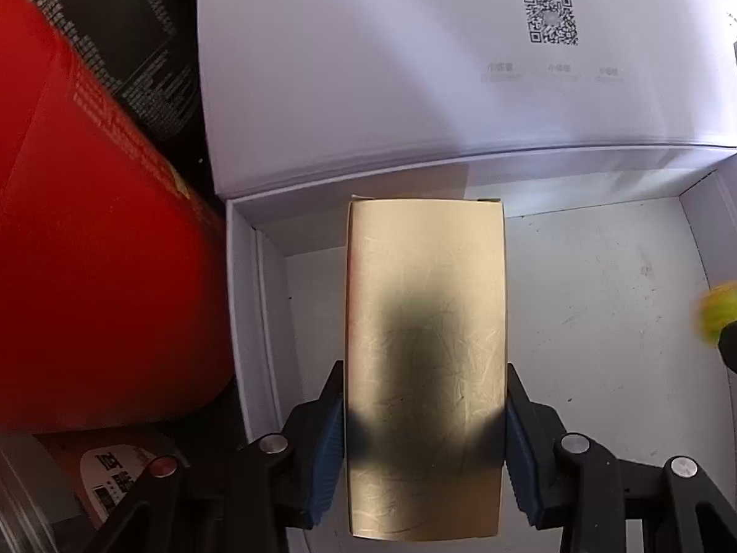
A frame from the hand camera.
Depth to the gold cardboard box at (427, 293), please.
10.1 centimeters
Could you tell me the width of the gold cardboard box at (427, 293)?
4.3 centimeters
